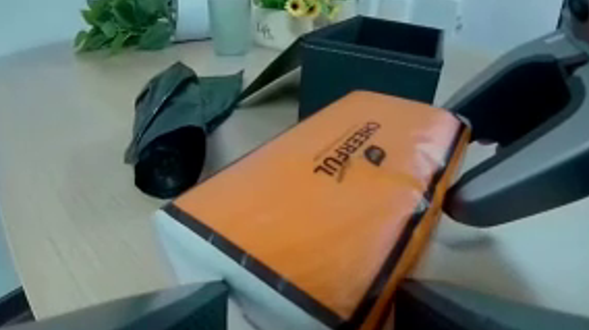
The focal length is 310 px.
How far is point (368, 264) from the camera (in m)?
0.086
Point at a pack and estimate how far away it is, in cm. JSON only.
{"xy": [324, 200], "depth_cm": 10.1}
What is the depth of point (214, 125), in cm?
31.1
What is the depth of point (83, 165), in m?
0.237
